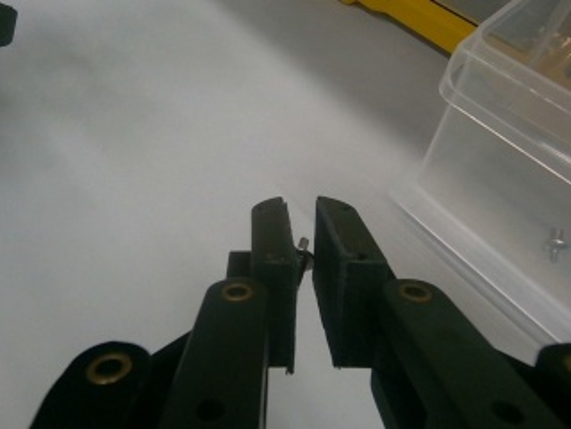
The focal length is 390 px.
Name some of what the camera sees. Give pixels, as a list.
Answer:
- small screw (304, 245)
- clear drawer (529, 170)

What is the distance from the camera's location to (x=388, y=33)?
0.868 feet

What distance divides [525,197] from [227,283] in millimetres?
186

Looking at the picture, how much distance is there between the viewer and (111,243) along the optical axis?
0.196m

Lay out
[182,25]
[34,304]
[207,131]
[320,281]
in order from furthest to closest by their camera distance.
[182,25] → [207,131] → [34,304] → [320,281]

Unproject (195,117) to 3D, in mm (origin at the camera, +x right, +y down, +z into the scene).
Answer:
(-56, -60, 236)

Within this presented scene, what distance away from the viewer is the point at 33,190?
21.2 centimetres

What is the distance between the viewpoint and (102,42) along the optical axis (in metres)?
0.271

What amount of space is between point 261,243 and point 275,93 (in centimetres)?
17.7

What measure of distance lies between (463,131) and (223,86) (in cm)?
14.6

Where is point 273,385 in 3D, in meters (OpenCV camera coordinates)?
(-0.005, 0.072, 0.164)

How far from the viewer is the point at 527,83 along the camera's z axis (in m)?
0.106

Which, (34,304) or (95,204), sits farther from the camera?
(95,204)

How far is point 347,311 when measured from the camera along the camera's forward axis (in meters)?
0.079

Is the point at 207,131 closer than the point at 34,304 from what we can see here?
No

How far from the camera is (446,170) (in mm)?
212

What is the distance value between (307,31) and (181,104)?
0.103 metres

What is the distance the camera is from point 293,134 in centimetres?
22.7
